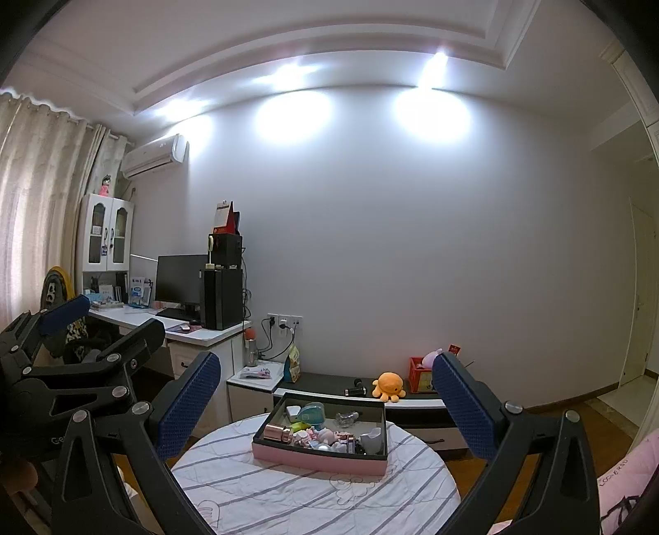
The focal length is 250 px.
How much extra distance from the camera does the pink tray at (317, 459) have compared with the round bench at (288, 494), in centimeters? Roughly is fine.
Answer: 8 cm.
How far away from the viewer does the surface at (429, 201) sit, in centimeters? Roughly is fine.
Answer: 148 cm.
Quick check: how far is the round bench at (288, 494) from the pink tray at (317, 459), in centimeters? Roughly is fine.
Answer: 10 cm.
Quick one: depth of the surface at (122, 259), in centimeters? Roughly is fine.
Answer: 189 cm.
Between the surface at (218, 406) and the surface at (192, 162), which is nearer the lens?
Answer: The surface at (218, 406).
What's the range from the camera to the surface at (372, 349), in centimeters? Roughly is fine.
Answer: 157 cm.
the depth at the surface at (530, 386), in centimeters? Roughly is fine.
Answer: 136 cm.
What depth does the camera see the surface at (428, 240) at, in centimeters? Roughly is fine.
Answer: 149 cm.
